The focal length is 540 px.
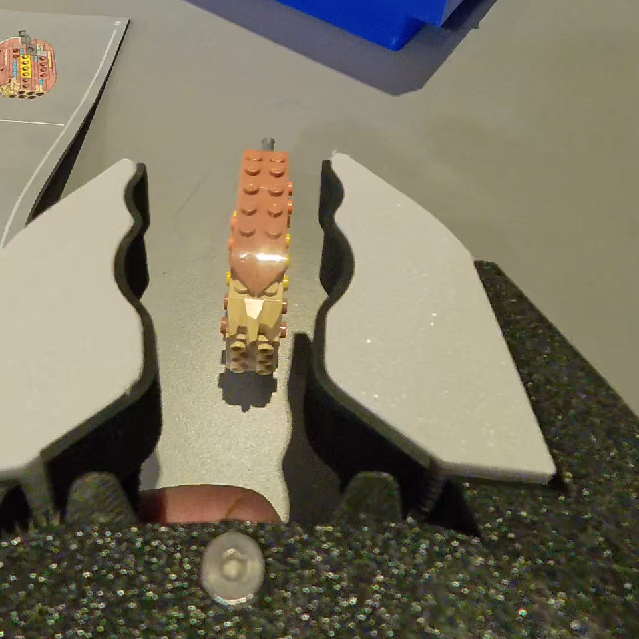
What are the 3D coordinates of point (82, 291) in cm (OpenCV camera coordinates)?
(-3.9, -0.5, 8.3)

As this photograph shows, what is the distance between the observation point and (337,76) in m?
0.259

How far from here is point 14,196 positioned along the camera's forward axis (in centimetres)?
18.3

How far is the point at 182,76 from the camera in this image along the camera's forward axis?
245mm

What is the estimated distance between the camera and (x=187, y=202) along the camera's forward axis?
0.215m

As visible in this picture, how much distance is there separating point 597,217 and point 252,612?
23.0 cm

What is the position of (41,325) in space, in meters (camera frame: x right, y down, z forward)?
(-0.042, 0.000, 0.077)

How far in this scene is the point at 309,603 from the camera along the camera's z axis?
5.5cm

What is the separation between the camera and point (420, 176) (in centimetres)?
23.6

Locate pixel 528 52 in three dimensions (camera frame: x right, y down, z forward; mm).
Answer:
(111, -145, 283)

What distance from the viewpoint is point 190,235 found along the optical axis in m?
0.208

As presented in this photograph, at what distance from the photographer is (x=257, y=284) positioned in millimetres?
155

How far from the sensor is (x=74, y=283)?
84 millimetres
